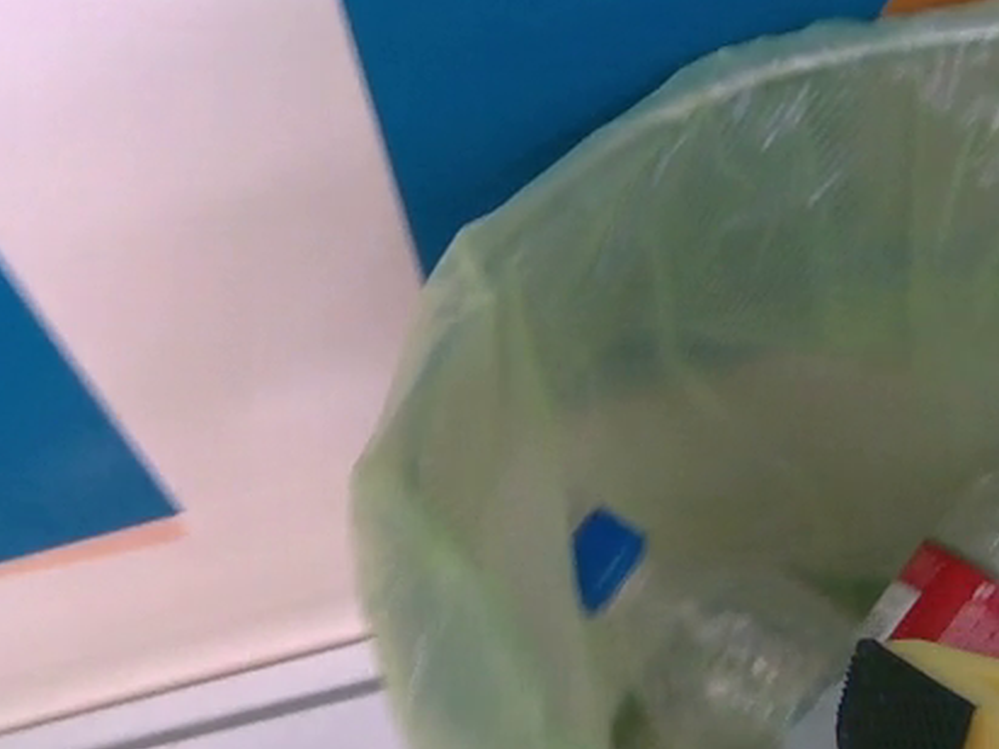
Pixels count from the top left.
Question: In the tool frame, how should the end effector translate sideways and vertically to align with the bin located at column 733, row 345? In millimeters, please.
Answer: The in-plane displacement from the gripper axis to the bin located at column 733, row 345 amounts to 120 millimeters to the right and 72 millimeters down.

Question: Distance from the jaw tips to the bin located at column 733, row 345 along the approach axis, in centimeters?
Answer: Approximately 21.7 centimeters.

